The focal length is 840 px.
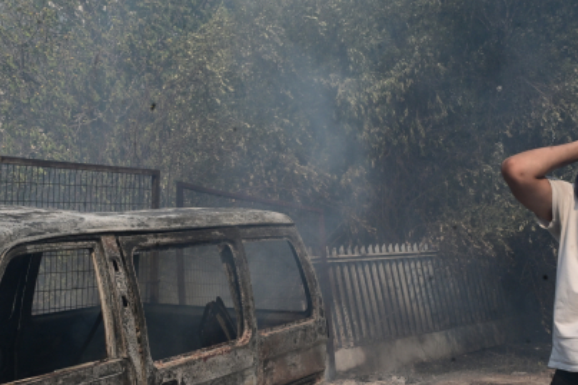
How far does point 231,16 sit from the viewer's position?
18245 mm

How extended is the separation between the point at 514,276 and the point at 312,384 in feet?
31.6

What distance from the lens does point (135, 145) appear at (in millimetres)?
19207

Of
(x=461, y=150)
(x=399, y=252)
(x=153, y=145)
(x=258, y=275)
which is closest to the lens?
(x=258, y=275)

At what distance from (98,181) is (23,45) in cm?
1535

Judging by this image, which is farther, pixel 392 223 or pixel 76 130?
pixel 76 130

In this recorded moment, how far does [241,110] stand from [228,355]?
11176 mm

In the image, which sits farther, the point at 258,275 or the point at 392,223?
the point at 392,223

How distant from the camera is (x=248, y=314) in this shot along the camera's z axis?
4749 millimetres

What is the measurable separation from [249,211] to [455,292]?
27.6 ft

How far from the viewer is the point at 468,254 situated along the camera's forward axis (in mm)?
13339

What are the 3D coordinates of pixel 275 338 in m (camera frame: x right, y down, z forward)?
(-0.08, 0.88, 5.00)

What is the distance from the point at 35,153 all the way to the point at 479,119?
1142cm

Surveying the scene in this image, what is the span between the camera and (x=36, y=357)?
439 centimetres

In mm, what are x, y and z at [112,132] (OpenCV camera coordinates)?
(-4469, -1523, 20953)

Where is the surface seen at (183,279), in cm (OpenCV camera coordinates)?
(-90, 75, 710)

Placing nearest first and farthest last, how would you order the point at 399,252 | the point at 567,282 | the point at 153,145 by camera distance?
the point at 567,282, the point at 399,252, the point at 153,145

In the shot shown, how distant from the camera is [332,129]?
46.9 feet

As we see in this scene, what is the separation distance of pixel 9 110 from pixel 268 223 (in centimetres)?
1718

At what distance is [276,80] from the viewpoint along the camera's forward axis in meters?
14.8

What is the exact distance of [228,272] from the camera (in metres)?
4.76

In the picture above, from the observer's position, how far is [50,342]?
458 cm

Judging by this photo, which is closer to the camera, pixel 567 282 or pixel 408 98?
pixel 567 282
